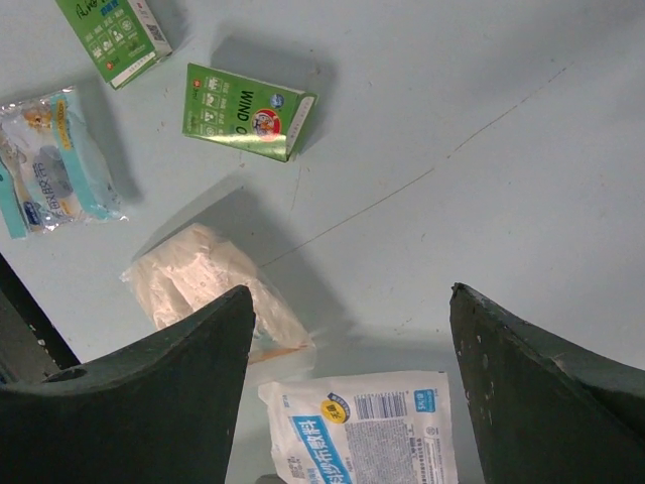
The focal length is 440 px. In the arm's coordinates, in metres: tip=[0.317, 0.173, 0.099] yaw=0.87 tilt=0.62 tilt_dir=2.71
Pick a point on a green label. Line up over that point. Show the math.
Green label: at (246, 113)
Going straight down, the gripper lands at: (382, 229)
Offset right in the image: about -0.063 m
Offset up in the image: about 0.059 m
Image right, in the arm's axes = (cos(yaw), sin(yaw)) = (cos(0.87), sin(0.87)) = (0.645, 0.764)
Image up, in the arm's axes = (-sin(yaw), cos(yaw)) = (-0.764, 0.645)
Move = offset right * image right + offset up * image up = -0.063 * (0.645, 0.764) + 0.059 * (-0.764, 0.645) = (-0.086, -0.010) m
Goal = tip + move = (0.317, 0.173) + (-0.086, -0.010) = (0.231, 0.163) m
Distance to move = sqrt((-0.086)^2 + (-0.010)^2) = 0.087 m
Lined up before the move (within 0.02 m)? 0.087 >= 0.02, so no
